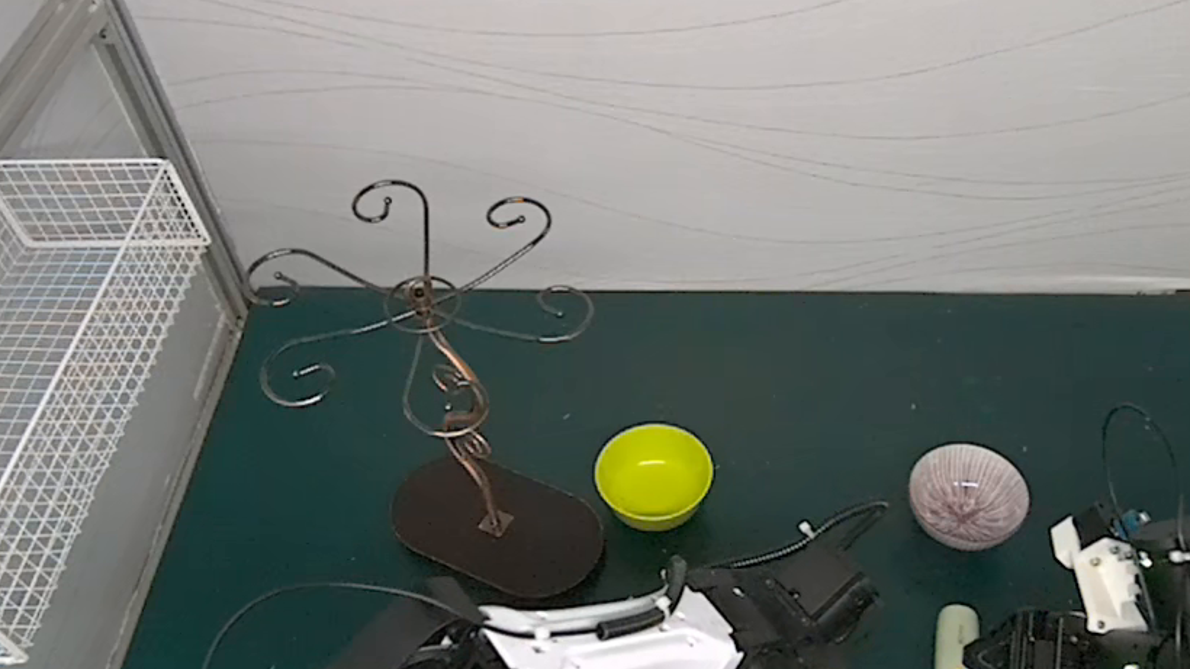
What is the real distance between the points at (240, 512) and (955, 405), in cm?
74.1
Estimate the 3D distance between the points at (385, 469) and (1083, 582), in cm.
69.0
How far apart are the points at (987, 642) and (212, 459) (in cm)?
79.7
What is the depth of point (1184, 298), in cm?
126.7
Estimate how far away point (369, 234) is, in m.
0.830
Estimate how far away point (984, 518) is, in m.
1.029
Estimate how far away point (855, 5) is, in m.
0.992
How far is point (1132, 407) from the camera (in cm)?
114.2
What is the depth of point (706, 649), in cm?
61.6
